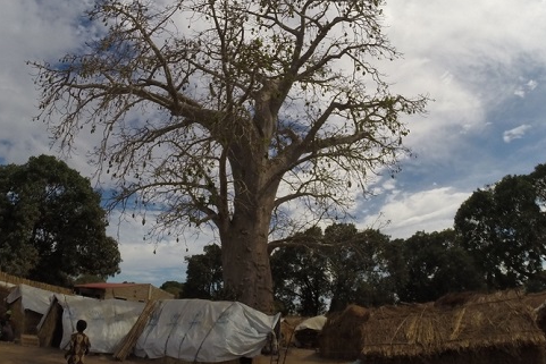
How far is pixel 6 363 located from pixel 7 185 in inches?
976

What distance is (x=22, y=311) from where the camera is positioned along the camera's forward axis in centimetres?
1816

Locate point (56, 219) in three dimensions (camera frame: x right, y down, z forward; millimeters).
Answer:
(-13930, 2392, 35075)

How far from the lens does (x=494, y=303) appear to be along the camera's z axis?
9.67m

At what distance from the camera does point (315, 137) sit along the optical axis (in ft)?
46.2

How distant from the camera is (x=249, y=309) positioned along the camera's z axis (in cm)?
1247

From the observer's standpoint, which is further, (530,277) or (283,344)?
(530,277)

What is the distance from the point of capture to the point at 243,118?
12.2 m

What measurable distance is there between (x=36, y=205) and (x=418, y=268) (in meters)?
24.6

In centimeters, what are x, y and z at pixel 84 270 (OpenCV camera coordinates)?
(-1250, 586, 3623)

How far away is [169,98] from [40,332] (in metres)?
8.45

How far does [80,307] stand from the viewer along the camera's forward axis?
15470mm

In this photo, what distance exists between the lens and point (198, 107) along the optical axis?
44.2 feet

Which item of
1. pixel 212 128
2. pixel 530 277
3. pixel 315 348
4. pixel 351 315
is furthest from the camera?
pixel 530 277

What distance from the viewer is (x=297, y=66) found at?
13.5 m

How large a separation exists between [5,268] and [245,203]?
78.3ft

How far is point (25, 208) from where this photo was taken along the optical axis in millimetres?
32539

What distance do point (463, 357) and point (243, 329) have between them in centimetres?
506

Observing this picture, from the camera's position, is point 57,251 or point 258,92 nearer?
point 258,92

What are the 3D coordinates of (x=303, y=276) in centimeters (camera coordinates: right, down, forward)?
(211, 647, 3748)

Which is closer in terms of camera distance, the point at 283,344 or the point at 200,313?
the point at 200,313

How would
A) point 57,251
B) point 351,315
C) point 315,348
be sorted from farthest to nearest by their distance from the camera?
point 57,251 > point 315,348 > point 351,315

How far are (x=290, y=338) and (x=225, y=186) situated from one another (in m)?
4.55
